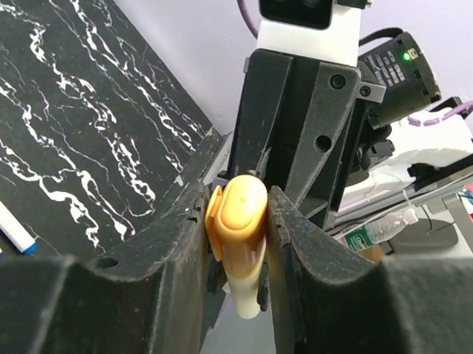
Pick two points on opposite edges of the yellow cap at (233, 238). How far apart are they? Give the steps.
Physical size ≈ 3.4 cm
Endpoints: (231, 274), (238, 176)
Apparent size = √((238 − 231)² + (274 − 176)²) = 98 px
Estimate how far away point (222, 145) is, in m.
0.781
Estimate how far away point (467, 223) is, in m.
0.804
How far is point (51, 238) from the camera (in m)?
0.401
